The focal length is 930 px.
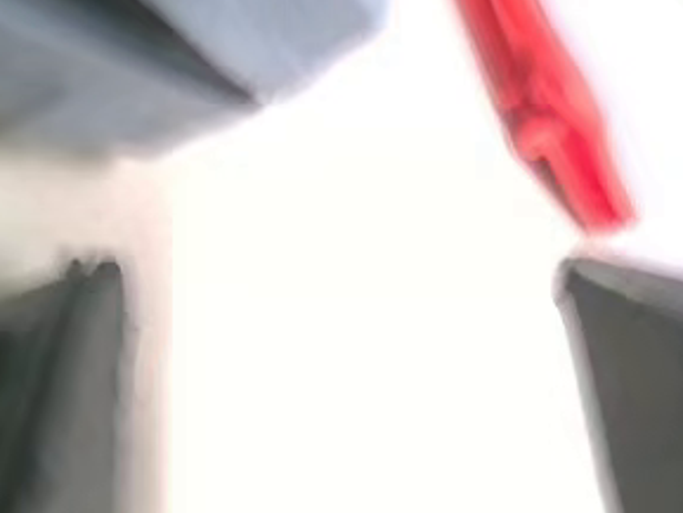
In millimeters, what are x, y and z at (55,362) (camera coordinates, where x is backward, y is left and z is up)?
(-67, 21, -8)

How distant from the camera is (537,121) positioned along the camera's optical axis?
1.106ft

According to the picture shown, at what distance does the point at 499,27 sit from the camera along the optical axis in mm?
333

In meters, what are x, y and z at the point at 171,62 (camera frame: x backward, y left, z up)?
(-0.098, 0.018, 0.020)

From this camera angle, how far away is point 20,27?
0.080 m

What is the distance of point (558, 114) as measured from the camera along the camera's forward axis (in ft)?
1.112

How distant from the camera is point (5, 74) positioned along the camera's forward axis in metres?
0.088

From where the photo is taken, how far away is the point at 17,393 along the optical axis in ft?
0.207

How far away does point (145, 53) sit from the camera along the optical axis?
3.70 inches

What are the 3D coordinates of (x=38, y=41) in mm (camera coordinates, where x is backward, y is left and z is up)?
(-83, 28, 20)

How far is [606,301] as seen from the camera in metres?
0.090

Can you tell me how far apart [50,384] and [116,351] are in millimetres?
24

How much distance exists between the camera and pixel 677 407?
75 mm
